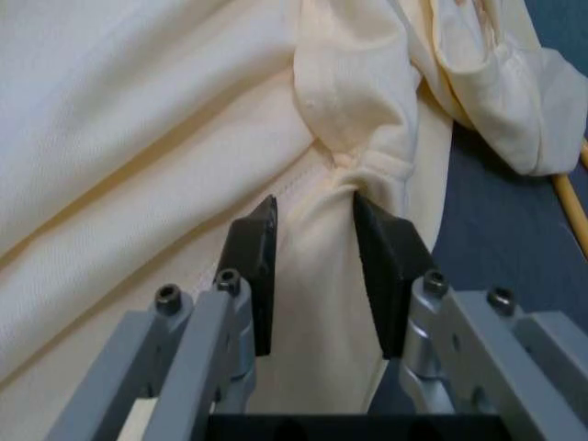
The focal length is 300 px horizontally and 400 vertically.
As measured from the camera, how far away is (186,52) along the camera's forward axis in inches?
5.63

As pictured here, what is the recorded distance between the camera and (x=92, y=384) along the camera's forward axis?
0.065 metres

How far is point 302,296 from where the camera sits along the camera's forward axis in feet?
0.477

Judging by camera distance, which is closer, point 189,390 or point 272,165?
point 189,390

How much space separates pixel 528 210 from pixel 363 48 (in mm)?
177

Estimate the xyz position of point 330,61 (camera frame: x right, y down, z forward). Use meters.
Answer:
(0.021, -0.061, 0.153)

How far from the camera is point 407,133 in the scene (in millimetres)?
151

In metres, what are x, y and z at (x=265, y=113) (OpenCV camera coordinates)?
(-0.013, -0.041, 0.156)

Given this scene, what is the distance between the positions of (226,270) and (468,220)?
0.181 meters

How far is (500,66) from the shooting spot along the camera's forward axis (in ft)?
0.654

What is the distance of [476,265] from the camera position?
19.8cm

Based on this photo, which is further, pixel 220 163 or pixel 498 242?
pixel 498 242

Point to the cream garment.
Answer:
(137, 138)

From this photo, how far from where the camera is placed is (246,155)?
14.7cm

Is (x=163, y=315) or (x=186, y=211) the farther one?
(x=186, y=211)

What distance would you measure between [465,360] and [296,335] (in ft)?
0.270

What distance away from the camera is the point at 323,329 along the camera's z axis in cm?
14.9

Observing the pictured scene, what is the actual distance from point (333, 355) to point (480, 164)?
0.166 metres
